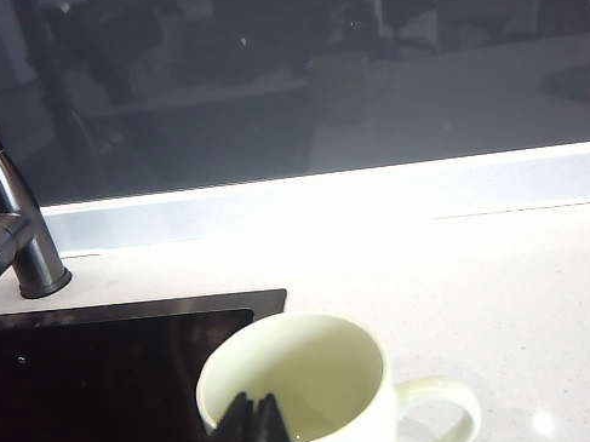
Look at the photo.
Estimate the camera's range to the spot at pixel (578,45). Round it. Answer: I'd estimate 48 centimetres.
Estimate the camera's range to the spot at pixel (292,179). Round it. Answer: I'd estimate 55 centimetres.
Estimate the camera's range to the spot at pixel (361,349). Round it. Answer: I'd estimate 27 centimetres.
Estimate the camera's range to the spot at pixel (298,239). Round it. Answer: I'd estimate 56 centimetres.
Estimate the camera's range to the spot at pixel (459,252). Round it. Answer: I'd estimate 48 centimetres.
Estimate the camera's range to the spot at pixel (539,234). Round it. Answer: I'd estimate 49 centimetres.
